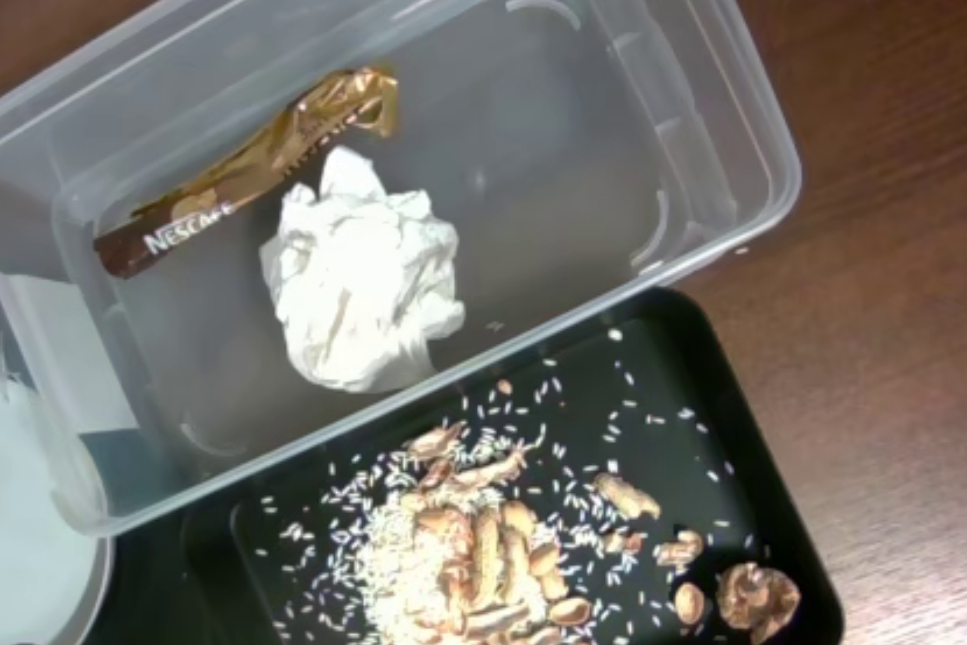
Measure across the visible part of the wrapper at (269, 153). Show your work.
Physical size ~ 17.2 cm
Endpoints: (97, 248), (397, 83)
Size in pixels = sqrt((397 - 97)**2 + (248 - 83)**2) = 342 px
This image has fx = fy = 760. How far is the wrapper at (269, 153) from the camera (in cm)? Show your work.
Depth = focal length * physical size / size in pixels = 760 * 17.2 / 342 = 38.2 cm
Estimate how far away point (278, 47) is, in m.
0.356
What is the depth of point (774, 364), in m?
0.366
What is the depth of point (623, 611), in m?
0.378
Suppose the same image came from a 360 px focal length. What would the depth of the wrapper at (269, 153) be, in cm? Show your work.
Depth = focal length * physical size / size in pixels = 360 * 17.2 / 342 = 18.1 cm
